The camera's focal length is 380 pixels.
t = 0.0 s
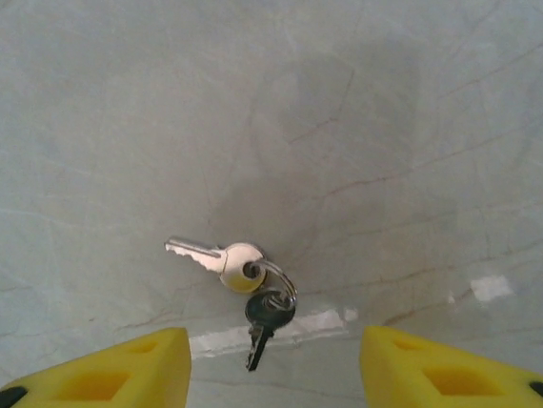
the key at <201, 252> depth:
10.4 cm
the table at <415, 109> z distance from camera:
8.4 cm
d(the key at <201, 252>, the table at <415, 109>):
6.6 cm
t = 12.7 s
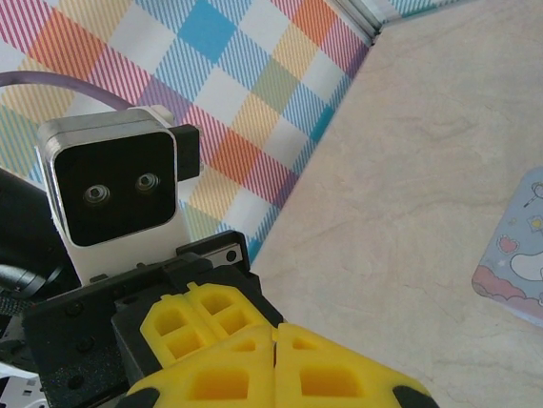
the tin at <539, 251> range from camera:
30.4 cm
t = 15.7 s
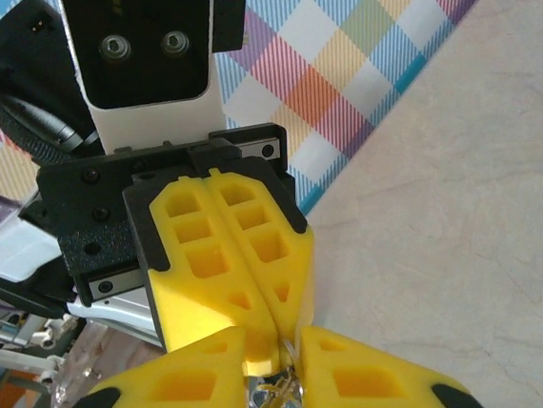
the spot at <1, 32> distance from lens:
16.3 cm
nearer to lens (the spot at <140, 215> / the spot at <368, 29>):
the spot at <140, 215>
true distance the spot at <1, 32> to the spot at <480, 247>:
47.6 cm
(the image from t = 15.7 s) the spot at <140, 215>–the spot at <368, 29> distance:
74.3 cm
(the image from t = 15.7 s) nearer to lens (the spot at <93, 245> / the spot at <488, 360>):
the spot at <93, 245>
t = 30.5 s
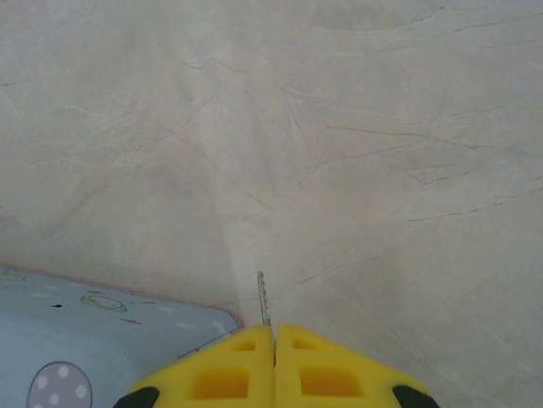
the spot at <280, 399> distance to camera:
6.1 cm
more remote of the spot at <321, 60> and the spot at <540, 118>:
the spot at <321, 60>
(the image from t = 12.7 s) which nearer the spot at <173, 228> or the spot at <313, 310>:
the spot at <173, 228>
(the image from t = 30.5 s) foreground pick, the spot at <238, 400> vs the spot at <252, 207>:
the spot at <238, 400>
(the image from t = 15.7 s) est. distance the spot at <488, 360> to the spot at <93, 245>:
39.0 cm
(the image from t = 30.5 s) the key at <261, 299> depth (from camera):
14.5 cm
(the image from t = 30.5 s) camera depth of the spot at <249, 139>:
15.8 cm
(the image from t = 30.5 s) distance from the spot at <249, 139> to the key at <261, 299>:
6.6 cm
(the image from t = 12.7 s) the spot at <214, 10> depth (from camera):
70.6 cm
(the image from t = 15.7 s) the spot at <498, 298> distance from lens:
39.4 cm
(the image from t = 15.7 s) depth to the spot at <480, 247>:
44.1 cm
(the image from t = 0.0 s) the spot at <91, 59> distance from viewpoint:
9.6 cm
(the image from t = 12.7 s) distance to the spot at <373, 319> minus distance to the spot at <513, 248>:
16.1 cm
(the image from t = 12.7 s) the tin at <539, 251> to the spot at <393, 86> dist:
45.3 cm
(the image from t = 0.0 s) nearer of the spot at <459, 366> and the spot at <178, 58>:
the spot at <459, 366>
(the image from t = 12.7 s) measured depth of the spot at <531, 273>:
30.1 cm
